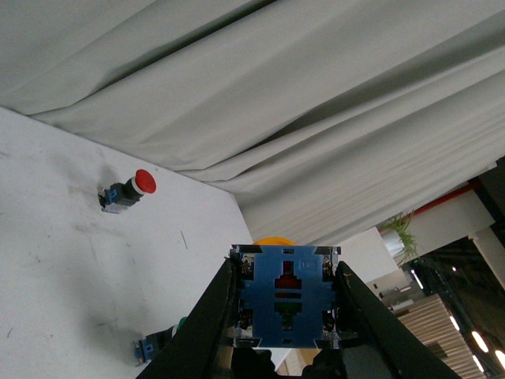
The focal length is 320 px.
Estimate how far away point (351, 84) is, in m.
0.554
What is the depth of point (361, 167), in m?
0.925
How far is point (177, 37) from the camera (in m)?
0.338
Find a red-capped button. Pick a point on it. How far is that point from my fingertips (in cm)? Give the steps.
Where the fingertips would meet: pixel (280, 260), depth: about 10.2 cm
Red-capped button: pixel (144, 181), depth: about 43.5 cm
Forward = object depth - fingertip depth = 43.5 - 10.2 = 33.3 cm
Right of the fingertips: about -15.8 cm
Down from the fingertips: about -3.9 cm
Distance = sqrt(forward^2 + right^2 + down^2) = sqrt(33.3^2 + (-15.8)^2 + (-3.9)^2) = 37.1 cm
